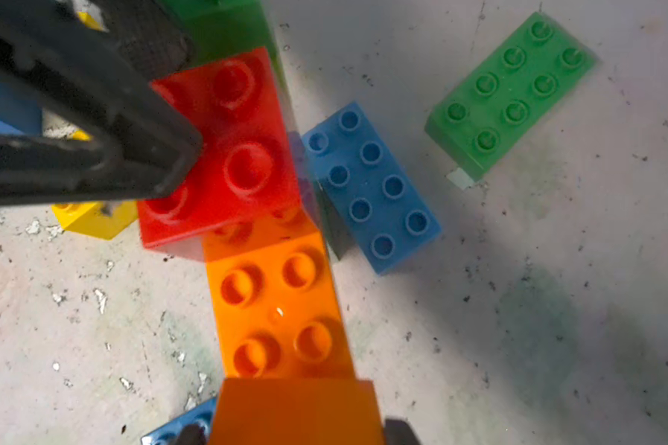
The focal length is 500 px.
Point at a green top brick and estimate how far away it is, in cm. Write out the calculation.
Position in the image: (531, 71)
Edges: (448, 152), (567, 34)
Span in pixels = √((567 − 448)² + (152 − 34)²) = 168 px
True span ≈ 6.9 cm
Depth = focal length × true span / span in pixels = 500 × 6.9 / 168 = 20.5 cm
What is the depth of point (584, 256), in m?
0.211
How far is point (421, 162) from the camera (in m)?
0.230
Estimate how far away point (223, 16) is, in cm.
11.3
